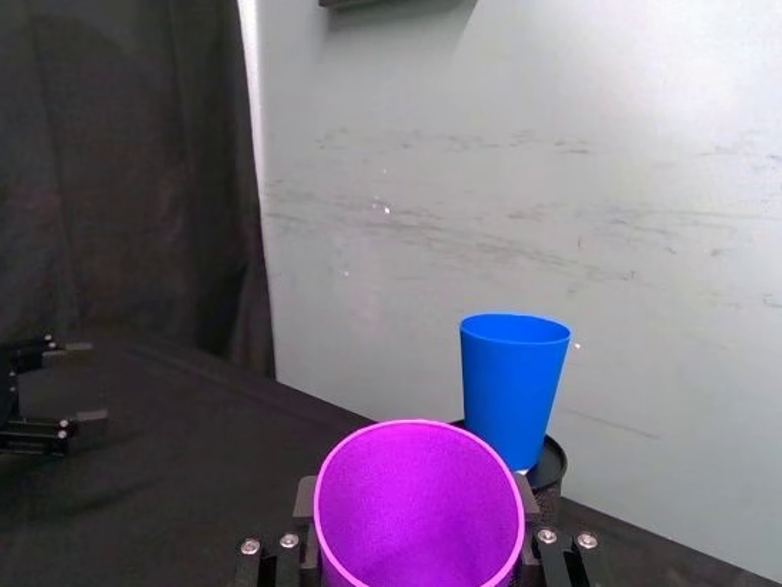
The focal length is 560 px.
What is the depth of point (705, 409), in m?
0.632
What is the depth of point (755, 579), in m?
0.383
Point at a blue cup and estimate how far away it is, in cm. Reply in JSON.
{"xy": [513, 352], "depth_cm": 30.1}
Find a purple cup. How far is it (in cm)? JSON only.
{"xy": [418, 509], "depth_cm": 16.9}
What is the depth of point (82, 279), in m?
0.852
